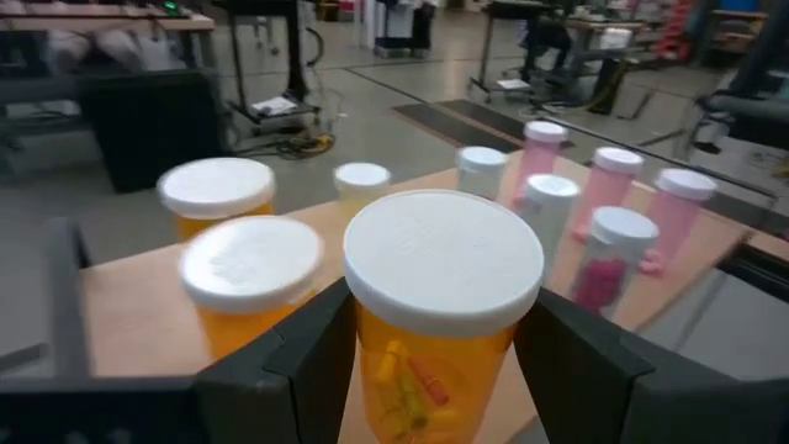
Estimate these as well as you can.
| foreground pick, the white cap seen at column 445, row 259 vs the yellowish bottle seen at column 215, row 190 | the white cap |
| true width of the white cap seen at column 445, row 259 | 4 centimetres |
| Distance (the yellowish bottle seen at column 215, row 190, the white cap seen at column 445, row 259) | 12 centimetres |
